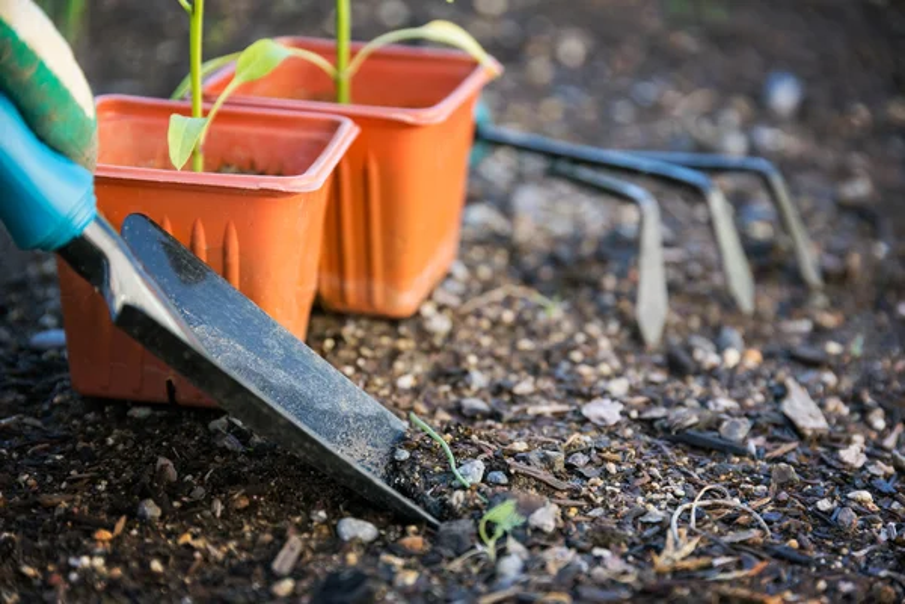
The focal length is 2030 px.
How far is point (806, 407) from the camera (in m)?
0.761
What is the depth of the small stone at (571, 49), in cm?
110.9
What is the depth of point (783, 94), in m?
1.066
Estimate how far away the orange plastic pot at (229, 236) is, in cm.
71.4
